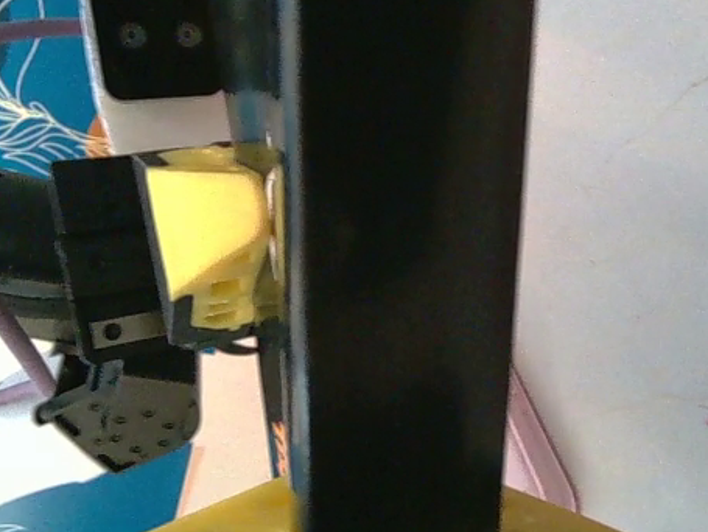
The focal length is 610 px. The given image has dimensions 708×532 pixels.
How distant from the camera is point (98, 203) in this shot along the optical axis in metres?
0.200

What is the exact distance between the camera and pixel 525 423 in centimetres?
36.8

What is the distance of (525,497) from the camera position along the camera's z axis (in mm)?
78

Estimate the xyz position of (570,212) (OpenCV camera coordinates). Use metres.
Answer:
(0.142, -0.035, 0.395)

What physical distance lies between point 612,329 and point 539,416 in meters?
0.077

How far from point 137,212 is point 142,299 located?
0.095ft

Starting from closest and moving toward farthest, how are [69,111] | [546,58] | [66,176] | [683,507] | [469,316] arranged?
[469,316]
[66,176]
[683,507]
[546,58]
[69,111]

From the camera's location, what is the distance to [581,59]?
0.417m

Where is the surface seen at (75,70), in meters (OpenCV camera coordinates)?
(-0.293, -0.206, 0.659)

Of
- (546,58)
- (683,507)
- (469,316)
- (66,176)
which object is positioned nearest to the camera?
(469,316)

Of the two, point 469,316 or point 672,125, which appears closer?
point 469,316

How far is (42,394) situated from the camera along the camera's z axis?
307 millimetres

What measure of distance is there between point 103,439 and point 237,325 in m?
0.169

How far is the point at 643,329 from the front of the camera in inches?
12.53

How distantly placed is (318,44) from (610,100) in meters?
0.391

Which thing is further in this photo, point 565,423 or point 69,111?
point 69,111

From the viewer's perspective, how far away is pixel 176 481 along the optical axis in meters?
0.796

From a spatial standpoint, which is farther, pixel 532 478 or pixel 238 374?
pixel 238 374

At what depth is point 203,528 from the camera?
72 millimetres

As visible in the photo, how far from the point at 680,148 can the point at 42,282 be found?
319 millimetres

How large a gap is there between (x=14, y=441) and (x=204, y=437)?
0.505 meters

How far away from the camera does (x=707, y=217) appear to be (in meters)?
0.297

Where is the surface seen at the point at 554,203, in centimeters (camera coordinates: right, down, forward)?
(13.7, -4.3, 41.1)
